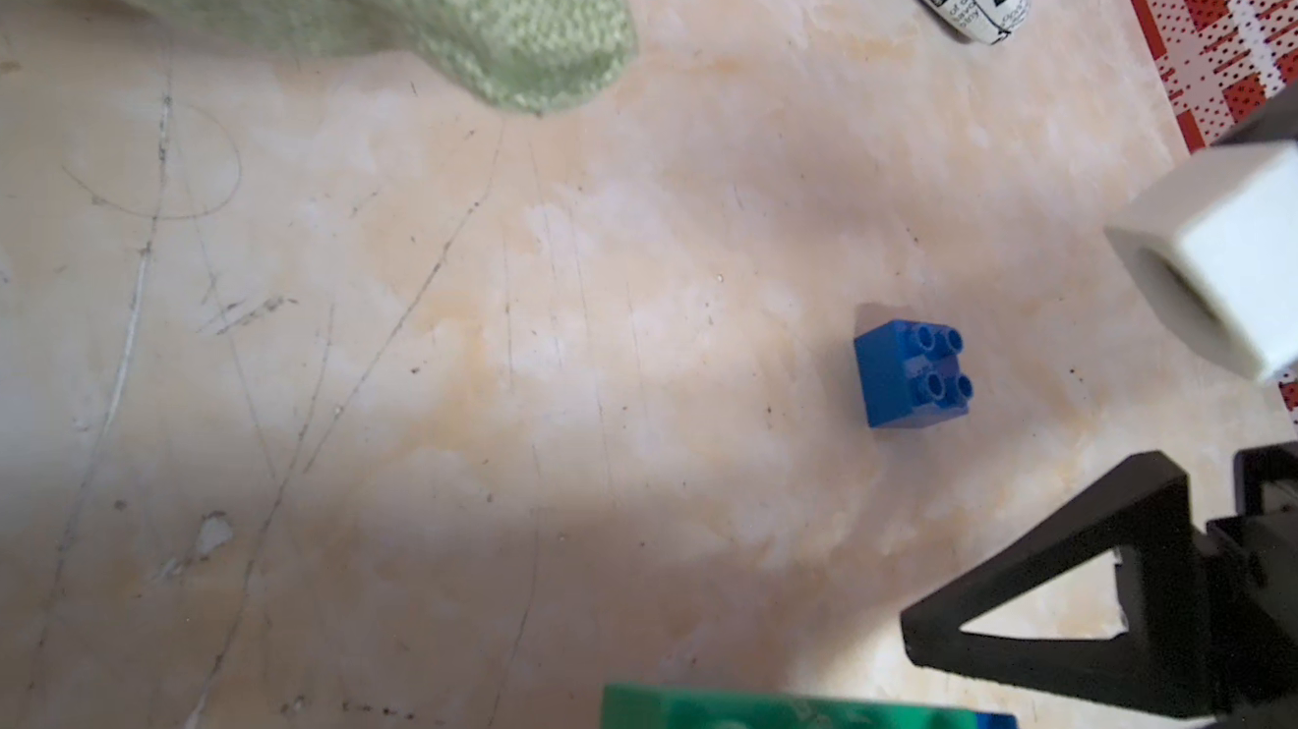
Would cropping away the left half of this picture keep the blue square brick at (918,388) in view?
Yes

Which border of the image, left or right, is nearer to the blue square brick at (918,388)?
Right

